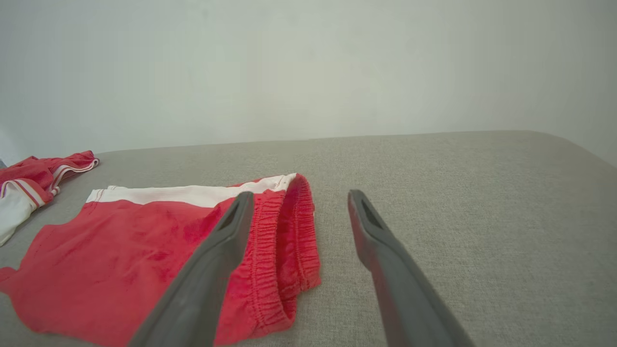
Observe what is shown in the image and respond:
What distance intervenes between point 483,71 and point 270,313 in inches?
23.92

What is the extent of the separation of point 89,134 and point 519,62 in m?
1.197

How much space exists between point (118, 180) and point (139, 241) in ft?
0.738

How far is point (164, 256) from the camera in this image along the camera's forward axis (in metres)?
0.217

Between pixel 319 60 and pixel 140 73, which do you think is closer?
pixel 319 60

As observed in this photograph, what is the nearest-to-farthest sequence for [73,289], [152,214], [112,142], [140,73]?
[73,289] < [152,214] < [140,73] < [112,142]

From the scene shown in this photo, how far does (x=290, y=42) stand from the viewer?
0.515 m

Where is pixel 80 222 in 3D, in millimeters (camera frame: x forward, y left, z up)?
(268, 268, -37)

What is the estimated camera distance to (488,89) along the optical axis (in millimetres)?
494

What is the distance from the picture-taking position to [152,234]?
0.235 meters

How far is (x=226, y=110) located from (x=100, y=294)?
530 millimetres

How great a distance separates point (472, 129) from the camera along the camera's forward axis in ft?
1.780

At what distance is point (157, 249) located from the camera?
0.723ft

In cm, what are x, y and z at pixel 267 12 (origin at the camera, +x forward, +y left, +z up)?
(49.2, 8.5, 37.9)

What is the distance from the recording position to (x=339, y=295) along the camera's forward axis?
184 millimetres

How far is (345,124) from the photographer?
1.938 feet

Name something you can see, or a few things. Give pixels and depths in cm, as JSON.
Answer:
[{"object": "puckered elastic waistband", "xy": [284, 240], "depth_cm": 18.9}]

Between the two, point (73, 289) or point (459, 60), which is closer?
point (73, 289)
